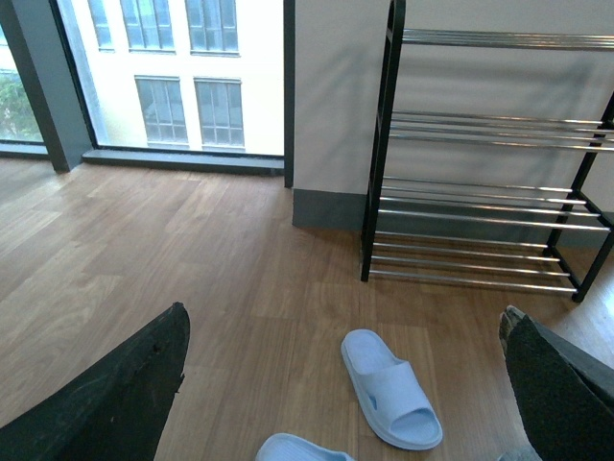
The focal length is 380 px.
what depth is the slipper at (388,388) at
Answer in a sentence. The camera is 23.8 in from the slipper at (388,388).
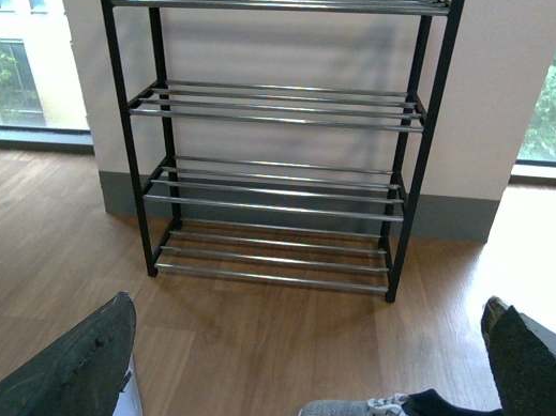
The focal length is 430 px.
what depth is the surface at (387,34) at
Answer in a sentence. The camera is 30.6 in from the surface at (387,34).
